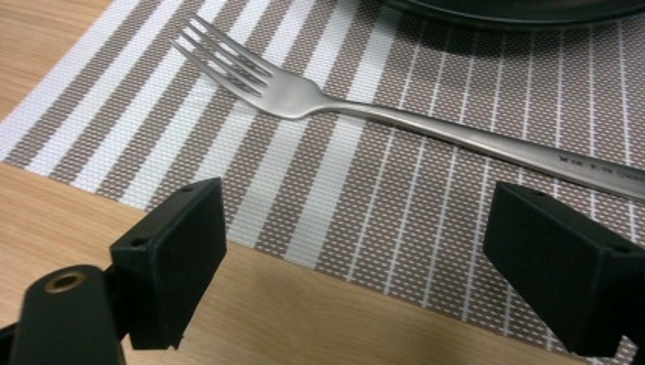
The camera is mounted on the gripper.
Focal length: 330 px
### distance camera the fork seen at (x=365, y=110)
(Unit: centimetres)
Maybe 13.5 centimetres.

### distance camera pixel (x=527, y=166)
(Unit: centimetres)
Maybe 12.5 centimetres.

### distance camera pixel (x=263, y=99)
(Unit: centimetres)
Maybe 14.1 centimetres.

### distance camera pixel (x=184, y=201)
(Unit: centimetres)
Maybe 7.7 centimetres.

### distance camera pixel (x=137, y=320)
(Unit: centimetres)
Maybe 6.4 centimetres.

